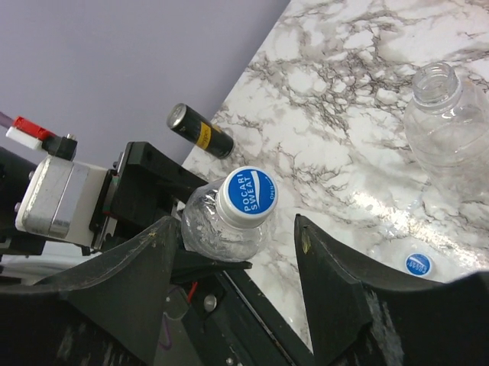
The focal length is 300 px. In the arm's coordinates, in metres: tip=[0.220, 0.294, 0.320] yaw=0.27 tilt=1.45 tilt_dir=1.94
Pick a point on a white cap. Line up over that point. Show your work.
White cap: at (248, 194)
Going straight down, the gripper lands at: (241, 227)
Offset right in the image ≈ 0.009 m
Offset up in the image ≈ 0.014 m
Image right, in the arm's axes = (cos(yaw), sin(yaw)) = (cos(0.27), sin(0.27)) = (0.964, 0.267)
Image up, in the arm's axes = (-sin(yaw), cos(yaw)) = (-0.267, 0.964)
Move = offset right × image right + offset up × image up = 0.009 × (0.964, 0.267) + 0.014 × (-0.267, 0.964) = (0.005, 0.016) m
Goal = tip + move = (0.220, 0.294) + (0.005, 0.016) = (0.225, 0.310) m
Length of the move = √(0.005² + 0.016²) = 0.017 m
Lined up before the move (within 0.02 m)? 0.017 < 0.02, so yes
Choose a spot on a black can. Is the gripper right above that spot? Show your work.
Black can: at (184, 121)
Going straight down, the gripper lands at: (241, 227)
Offset right in the image ≈ -0.255 m
Offset up in the image ≈ 0.328 m
Image right, in the arm's axes = (cos(yaw), sin(yaw)) = (cos(0.27), sin(0.27)) = (0.964, 0.267)
Image up, in the arm's axes = (-sin(yaw), cos(yaw)) = (-0.267, 0.964)
Move = offset right × image right + offset up × image up = -0.255 × (0.964, 0.267) + 0.328 × (-0.267, 0.964) = (-0.333, 0.248) m
Goal = tip + move = (0.220, 0.294) + (-0.333, 0.248) = (-0.113, 0.542) m
Length of the move = √((-0.333)² + 0.248²) = 0.415 m
Lined up (within 0.02 m)? 0.415 ≥ 0.02, so no
